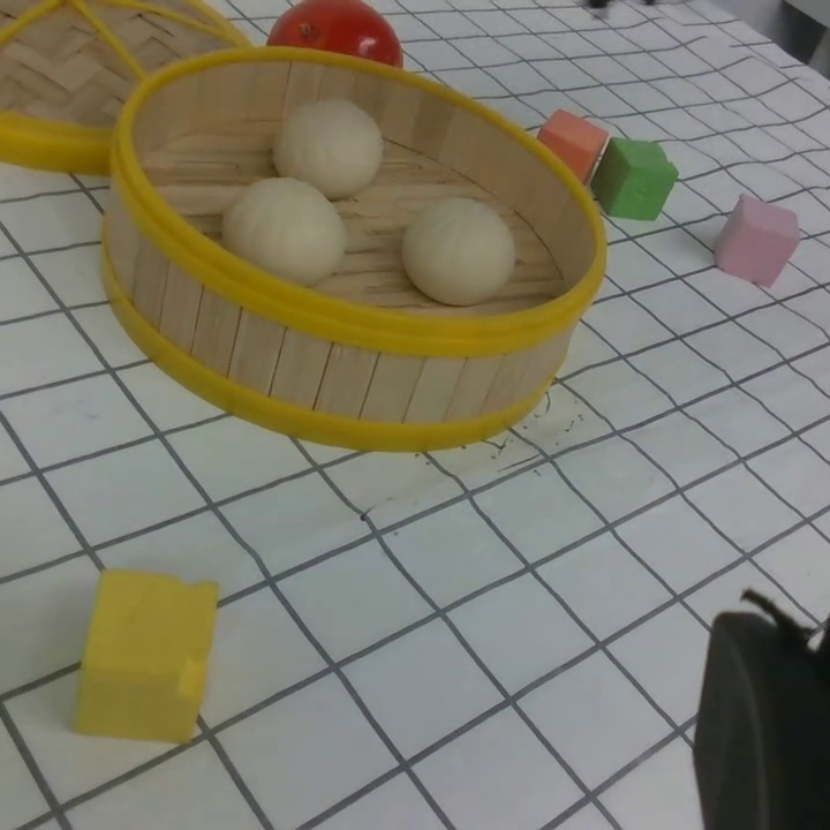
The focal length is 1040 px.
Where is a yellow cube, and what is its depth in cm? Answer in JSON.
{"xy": [144, 661], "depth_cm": 29.0}
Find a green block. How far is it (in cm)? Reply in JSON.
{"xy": [636, 174], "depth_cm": 61.4}
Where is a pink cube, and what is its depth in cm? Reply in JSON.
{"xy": [760, 234], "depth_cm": 60.3}
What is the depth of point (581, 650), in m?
0.378
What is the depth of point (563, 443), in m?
0.465
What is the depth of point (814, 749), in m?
0.089
